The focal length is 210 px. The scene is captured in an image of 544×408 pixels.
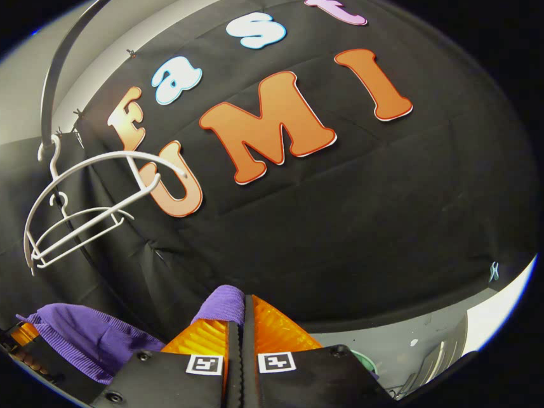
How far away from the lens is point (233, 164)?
0.690 meters

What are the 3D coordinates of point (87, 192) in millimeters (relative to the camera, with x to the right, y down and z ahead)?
(-964, -83, 750)

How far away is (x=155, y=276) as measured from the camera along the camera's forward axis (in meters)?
0.803

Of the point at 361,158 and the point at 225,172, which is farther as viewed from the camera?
the point at 225,172

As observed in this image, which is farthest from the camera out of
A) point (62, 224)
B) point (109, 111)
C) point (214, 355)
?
point (109, 111)

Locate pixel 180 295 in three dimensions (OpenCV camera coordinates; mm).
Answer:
(-436, 518, 840)

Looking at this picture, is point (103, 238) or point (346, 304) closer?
point (103, 238)

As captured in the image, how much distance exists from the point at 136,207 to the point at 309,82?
984 mm

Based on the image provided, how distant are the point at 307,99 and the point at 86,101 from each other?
48.14 inches

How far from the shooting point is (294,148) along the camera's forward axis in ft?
2.107

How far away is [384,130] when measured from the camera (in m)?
0.569

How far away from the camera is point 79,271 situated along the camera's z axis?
58.0 cm

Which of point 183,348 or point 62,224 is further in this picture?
point 62,224

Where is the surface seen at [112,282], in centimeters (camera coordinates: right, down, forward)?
(-74.7, 43.3, 68.3)

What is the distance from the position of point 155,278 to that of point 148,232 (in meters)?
0.271

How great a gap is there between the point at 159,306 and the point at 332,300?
862mm

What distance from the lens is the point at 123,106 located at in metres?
0.661

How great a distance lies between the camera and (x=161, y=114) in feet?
2.181

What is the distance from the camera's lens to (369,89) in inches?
20.62

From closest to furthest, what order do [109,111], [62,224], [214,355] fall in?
1. [214,355]
2. [62,224]
3. [109,111]

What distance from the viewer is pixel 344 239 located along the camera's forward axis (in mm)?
727

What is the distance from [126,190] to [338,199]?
954 millimetres

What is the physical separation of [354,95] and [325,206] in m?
0.451
